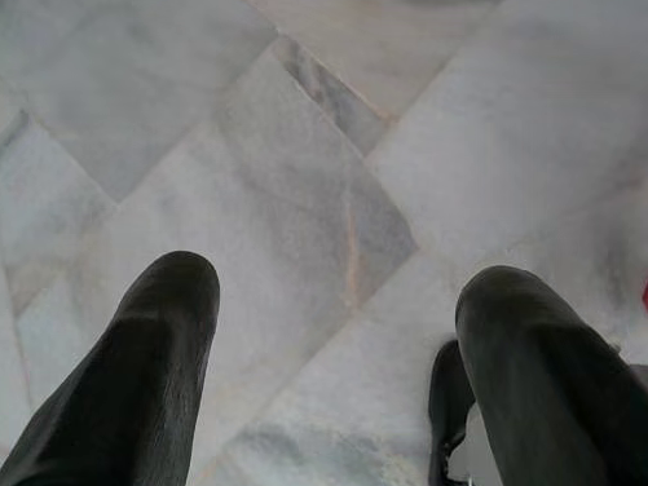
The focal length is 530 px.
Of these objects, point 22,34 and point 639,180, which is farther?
point 22,34

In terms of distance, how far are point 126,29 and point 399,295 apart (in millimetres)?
523

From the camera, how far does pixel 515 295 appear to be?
0.292 feet

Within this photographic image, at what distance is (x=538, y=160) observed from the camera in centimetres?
65.4

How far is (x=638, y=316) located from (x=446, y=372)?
0.23 meters

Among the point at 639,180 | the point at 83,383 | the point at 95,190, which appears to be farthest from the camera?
the point at 95,190

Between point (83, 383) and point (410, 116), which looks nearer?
point (83, 383)

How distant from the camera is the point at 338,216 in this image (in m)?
0.67

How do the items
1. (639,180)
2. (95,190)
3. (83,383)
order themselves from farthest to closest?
(95,190) > (639,180) > (83,383)

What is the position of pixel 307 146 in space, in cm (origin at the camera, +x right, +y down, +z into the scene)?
(-2.3, -12.3, 68.3)

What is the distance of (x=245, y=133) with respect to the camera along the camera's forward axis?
0.69 meters

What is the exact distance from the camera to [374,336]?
646mm

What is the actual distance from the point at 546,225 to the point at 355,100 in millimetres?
282

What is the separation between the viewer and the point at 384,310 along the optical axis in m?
0.65

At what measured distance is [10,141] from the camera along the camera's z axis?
73.4 centimetres

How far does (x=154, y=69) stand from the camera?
71.9 cm

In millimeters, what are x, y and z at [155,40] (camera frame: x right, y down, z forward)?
(-231, -277, 725)

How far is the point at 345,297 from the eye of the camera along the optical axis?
0.66m

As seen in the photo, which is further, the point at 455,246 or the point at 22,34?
the point at 22,34

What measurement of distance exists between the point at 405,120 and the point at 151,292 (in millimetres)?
627

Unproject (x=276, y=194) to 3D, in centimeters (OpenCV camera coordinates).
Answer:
(-6.2, -6.2, 68.0)

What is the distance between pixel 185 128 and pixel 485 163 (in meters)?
0.39

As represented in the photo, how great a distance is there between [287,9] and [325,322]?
413mm
